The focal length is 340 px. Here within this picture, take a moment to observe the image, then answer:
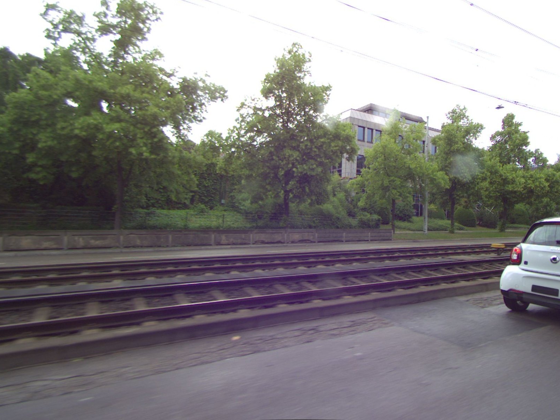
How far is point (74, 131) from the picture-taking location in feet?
47.0

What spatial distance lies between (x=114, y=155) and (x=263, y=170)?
8.44 meters

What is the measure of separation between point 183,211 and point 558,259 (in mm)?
24430

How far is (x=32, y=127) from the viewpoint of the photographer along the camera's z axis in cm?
1797

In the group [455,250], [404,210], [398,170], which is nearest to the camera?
[455,250]

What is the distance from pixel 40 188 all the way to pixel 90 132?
876cm

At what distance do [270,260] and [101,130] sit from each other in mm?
9717

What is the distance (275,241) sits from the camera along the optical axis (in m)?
19.8

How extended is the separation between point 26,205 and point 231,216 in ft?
41.4

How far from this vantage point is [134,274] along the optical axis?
26.2 ft

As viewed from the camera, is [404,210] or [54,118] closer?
[54,118]

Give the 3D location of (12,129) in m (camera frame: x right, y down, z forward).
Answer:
(-11.72, -3.38, 16.04)

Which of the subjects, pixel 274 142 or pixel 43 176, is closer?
pixel 43 176

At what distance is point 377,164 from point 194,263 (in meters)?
19.2

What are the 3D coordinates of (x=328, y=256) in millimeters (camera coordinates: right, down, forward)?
(1469, 1343, 10277)

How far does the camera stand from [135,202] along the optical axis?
26.8 meters

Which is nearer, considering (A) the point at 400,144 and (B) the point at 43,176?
(B) the point at 43,176

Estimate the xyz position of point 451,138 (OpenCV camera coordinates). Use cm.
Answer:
(1396, -562, 2713)

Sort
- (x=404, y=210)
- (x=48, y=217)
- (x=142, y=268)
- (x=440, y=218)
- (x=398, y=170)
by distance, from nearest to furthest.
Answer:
(x=142, y=268) < (x=48, y=217) < (x=398, y=170) < (x=404, y=210) < (x=440, y=218)

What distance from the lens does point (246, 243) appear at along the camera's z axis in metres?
18.6

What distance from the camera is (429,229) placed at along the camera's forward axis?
29.6 meters

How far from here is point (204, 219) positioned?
83.5 ft

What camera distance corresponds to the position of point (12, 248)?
1482 cm
